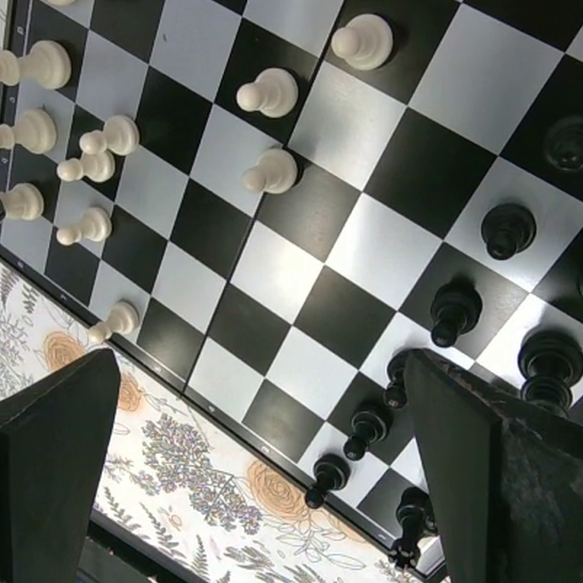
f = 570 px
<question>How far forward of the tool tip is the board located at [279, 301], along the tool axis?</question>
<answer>Estimated 6.3 cm.</answer>
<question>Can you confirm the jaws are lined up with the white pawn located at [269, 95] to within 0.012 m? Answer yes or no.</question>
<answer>no</answer>
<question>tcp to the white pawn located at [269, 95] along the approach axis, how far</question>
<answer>8.5 cm forward.</answer>
